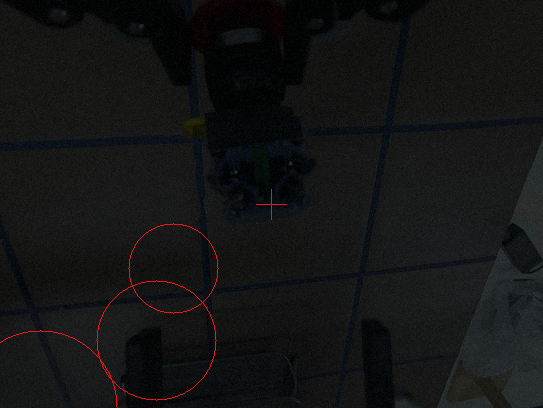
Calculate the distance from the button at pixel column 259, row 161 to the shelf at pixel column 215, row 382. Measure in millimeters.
629 millimeters.
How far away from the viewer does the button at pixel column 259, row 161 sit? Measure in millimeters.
132 millimeters.
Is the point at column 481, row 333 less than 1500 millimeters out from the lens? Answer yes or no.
Yes.
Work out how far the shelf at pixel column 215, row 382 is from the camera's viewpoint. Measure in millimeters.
668 millimeters.
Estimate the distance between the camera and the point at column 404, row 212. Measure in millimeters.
572 millimeters.
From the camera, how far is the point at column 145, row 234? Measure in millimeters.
512 millimeters.
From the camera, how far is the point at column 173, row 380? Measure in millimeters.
646 millimeters.
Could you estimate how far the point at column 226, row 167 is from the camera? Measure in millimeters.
135 millimeters.
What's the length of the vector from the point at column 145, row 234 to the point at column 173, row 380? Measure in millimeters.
284 millimeters.
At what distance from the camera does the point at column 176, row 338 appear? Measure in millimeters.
614 millimeters.
